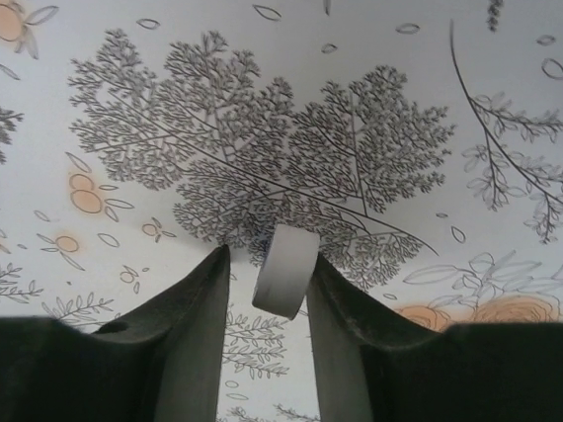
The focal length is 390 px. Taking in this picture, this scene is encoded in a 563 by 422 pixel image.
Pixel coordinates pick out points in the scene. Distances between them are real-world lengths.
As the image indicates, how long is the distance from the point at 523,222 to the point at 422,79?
67 millimetres

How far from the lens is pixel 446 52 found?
108 mm

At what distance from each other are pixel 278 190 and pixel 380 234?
0.042 m

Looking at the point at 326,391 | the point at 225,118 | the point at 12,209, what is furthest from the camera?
the point at 12,209

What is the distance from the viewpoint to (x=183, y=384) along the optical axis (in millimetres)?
74

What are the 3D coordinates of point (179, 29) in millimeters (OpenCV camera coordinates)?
(-28, -51, 106)

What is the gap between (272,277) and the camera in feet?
0.388

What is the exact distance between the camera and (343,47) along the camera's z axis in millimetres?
108

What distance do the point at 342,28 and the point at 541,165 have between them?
3.10 inches

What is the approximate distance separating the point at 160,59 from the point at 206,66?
1.4cm

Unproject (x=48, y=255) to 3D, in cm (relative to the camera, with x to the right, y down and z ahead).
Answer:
(-9.4, 1.8, 15.4)

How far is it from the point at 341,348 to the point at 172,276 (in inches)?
3.87

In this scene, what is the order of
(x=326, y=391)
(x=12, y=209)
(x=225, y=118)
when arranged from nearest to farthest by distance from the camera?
(x=326, y=391), (x=225, y=118), (x=12, y=209)

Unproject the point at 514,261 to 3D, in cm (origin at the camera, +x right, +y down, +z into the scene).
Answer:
(8.8, 1.9, 14.8)

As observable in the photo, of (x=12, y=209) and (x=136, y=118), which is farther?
(x=12, y=209)

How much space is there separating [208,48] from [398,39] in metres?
0.053

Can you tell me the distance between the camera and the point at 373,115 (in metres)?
0.118

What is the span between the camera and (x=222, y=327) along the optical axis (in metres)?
0.132

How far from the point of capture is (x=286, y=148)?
125 mm

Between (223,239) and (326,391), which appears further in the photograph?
(223,239)

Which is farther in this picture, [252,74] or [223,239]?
[223,239]

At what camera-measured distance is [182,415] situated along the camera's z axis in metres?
0.074

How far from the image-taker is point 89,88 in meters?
0.116
